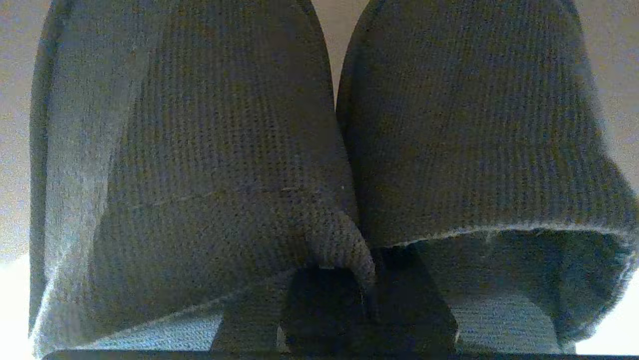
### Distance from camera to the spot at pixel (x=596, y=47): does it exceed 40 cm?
no

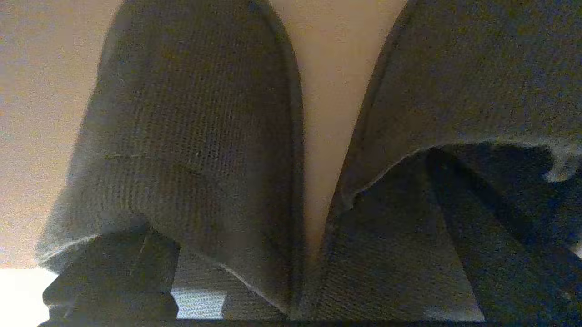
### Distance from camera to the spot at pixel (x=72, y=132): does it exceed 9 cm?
yes

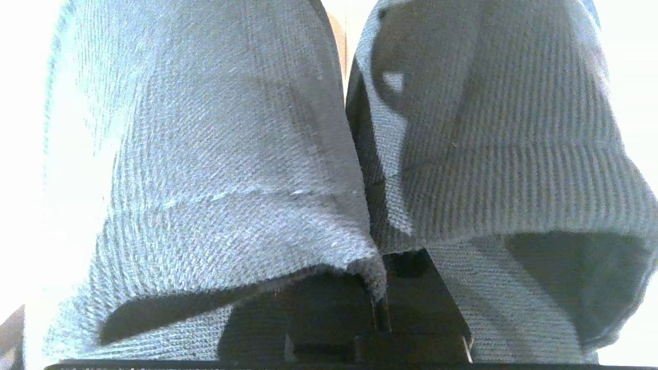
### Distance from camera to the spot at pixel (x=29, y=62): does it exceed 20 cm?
yes

